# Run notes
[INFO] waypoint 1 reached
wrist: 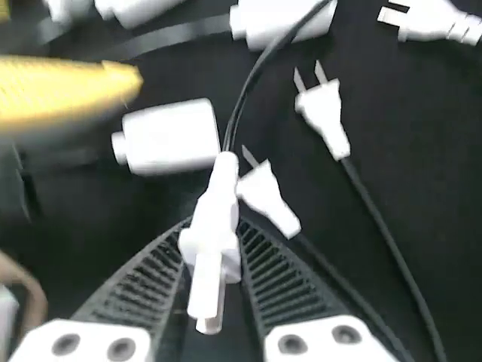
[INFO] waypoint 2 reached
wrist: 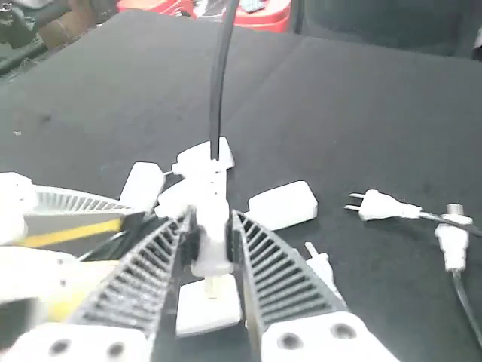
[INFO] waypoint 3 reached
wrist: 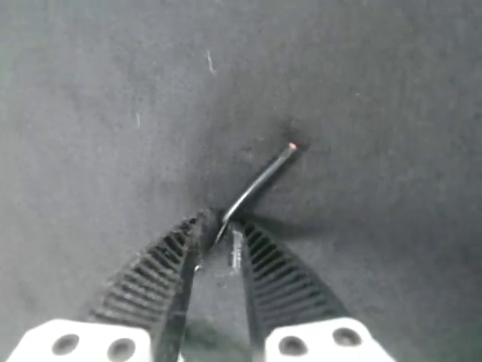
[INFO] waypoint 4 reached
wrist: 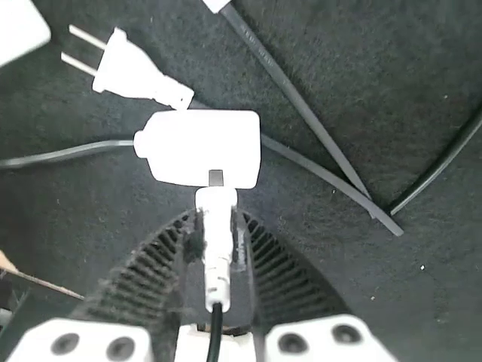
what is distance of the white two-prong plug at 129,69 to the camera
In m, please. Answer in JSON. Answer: {"result_m": 0.142}
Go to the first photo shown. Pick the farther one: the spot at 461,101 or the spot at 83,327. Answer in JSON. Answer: {"result": "spot at 461,101"}
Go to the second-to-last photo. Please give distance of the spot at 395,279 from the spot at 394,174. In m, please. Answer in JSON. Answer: {"result_m": 0.036}
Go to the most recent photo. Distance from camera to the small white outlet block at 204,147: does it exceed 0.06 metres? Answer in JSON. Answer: {"result": true}
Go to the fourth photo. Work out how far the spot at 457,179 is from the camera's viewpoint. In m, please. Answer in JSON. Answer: {"result_m": 0.167}
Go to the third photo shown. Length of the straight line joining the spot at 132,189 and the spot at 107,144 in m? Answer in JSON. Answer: {"result_m": 0.019}
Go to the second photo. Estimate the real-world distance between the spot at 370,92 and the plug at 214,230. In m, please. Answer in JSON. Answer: {"result_m": 0.322}
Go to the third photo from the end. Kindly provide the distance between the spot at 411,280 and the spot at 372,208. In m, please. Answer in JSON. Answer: {"result_m": 0.059}
